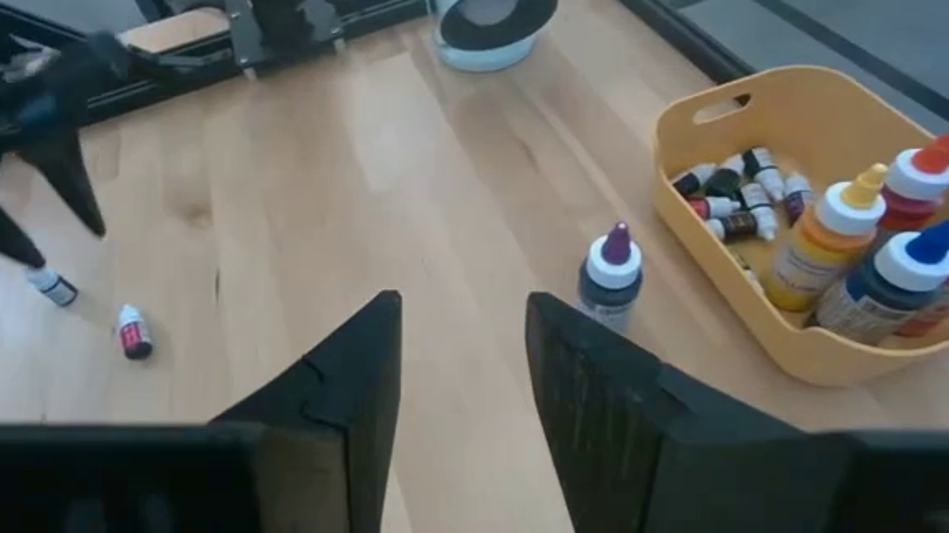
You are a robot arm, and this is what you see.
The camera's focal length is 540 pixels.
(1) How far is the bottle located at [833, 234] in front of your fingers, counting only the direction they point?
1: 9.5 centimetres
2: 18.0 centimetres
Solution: 2
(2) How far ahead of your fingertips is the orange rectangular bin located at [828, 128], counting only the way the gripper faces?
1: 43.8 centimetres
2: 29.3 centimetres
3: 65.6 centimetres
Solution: 2
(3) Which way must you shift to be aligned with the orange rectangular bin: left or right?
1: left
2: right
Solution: 2
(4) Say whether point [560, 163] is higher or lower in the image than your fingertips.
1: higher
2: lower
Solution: 1
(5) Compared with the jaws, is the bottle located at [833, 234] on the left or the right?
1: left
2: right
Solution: 2
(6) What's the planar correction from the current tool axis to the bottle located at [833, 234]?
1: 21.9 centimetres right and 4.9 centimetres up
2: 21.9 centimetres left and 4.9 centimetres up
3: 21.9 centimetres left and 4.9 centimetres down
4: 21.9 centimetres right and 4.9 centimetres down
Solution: 4
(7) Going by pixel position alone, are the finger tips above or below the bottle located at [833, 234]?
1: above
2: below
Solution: 2
